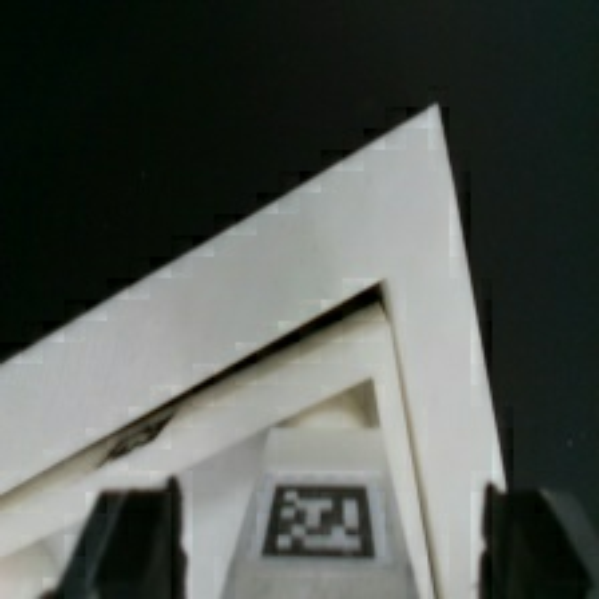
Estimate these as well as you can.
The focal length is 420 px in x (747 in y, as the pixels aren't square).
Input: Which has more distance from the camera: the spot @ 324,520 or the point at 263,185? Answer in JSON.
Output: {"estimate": "point at 263,185"}
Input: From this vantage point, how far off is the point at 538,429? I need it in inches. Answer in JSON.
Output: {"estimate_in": 5.3}
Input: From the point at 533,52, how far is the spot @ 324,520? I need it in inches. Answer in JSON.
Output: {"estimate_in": 4.1}
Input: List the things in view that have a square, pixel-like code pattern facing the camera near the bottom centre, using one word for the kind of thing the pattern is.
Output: Marker
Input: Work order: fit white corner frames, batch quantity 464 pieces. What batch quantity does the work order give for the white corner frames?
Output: The batch quantity is 464 pieces.
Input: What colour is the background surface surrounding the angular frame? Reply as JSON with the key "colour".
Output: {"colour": "black"}
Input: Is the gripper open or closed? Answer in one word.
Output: Open
